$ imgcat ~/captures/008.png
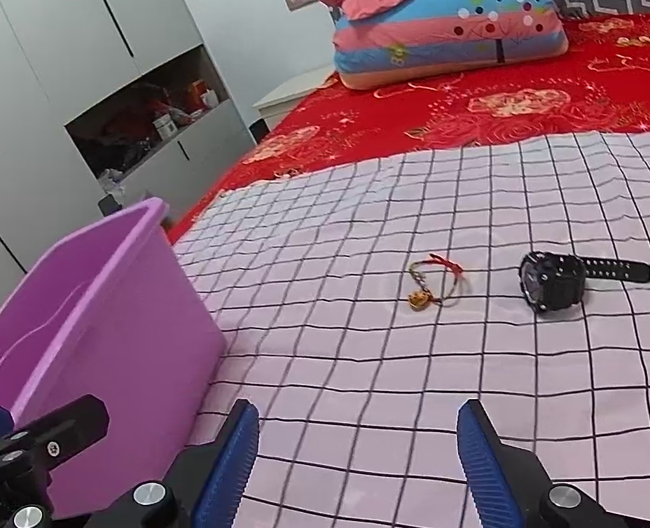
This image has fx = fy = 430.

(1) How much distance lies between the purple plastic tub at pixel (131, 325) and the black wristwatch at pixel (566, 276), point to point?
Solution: roughly 38.0 cm
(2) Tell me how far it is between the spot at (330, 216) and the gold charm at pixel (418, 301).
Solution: roughly 24.7 cm
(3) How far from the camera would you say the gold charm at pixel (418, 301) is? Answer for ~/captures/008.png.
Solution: roughly 42.6 cm
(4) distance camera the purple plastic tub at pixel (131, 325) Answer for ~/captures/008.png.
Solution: roughly 34.8 cm
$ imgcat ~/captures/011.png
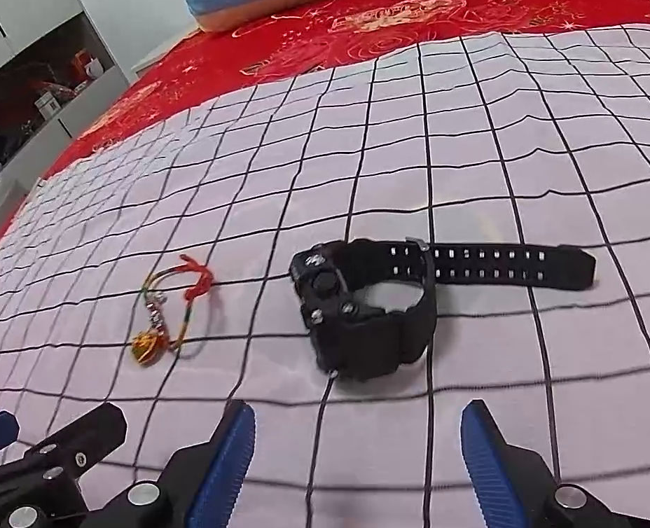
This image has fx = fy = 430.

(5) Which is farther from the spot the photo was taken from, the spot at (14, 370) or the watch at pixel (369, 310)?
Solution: the spot at (14, 370)
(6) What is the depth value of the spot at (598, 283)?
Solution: roughly 16.7 cm
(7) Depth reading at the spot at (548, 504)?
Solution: roughly 6.7 cm
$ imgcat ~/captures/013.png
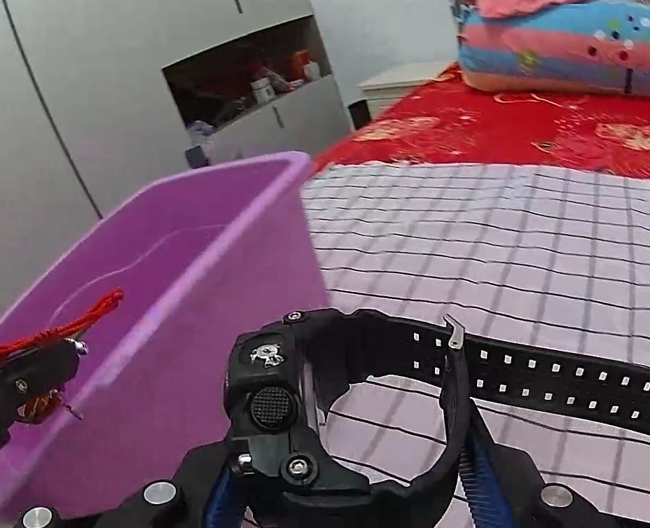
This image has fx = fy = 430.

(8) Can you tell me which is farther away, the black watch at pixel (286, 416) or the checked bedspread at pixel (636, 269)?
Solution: the checked bedspread
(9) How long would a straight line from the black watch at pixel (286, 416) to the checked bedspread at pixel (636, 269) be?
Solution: roughly 45.8 cm
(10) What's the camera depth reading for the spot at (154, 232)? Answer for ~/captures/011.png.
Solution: roughly 32.6 cm
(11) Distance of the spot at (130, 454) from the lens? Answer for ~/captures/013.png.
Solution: roughly 21.5 cm
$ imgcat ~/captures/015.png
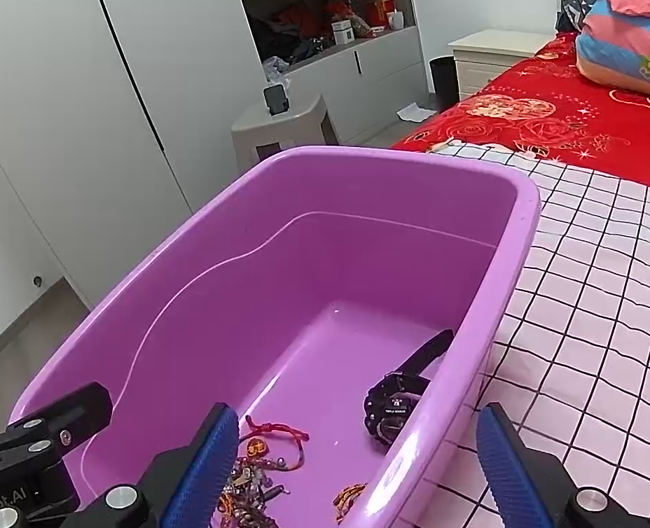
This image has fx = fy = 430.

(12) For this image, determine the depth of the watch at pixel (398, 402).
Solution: roughly 35.4 cm
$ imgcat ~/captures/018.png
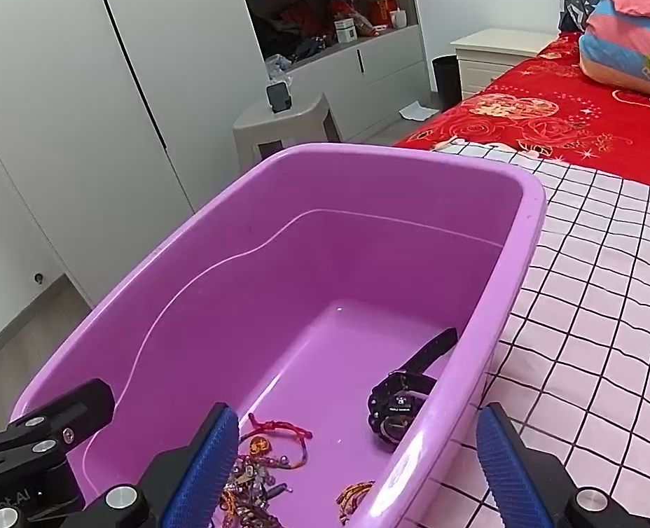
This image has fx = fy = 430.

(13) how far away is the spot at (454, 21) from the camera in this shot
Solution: roughly 193.9 cm
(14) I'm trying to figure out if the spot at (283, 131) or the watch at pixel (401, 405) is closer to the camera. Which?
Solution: the watch at pixel (401, 405)
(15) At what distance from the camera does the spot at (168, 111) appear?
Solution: roughly 138.7 cm
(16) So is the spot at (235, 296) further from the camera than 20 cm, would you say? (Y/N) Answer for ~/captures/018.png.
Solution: Y
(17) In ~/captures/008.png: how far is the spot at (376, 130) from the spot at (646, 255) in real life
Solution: roughly 64.1 cm
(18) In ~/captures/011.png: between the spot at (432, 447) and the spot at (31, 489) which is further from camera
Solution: the spot at (432, 447)
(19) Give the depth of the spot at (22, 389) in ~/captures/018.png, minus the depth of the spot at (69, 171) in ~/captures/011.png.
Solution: 77.0 cm
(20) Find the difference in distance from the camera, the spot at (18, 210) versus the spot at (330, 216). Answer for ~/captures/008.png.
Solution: roughly 72.1 cm
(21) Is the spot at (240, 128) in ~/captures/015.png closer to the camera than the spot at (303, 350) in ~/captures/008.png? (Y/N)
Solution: N
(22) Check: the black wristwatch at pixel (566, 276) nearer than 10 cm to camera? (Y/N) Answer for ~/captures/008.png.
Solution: N
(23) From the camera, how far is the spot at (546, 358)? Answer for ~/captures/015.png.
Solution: roughly 36.2 cm
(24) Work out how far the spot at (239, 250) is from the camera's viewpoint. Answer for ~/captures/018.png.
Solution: roughly 38.1 cm
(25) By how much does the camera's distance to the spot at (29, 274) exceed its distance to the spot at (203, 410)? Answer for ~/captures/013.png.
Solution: roughly 102.0 cm
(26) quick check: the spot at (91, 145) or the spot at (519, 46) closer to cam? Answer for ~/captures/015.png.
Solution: the spot at (91, 145)
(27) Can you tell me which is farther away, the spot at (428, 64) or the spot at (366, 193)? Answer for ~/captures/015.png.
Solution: the spot at (428, 64)
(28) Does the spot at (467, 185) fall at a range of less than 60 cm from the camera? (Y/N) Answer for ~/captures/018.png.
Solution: Y
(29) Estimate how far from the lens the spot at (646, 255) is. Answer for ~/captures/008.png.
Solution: roughly 35.5 cm
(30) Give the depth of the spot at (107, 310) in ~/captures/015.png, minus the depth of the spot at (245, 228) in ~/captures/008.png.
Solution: -43.6 cm
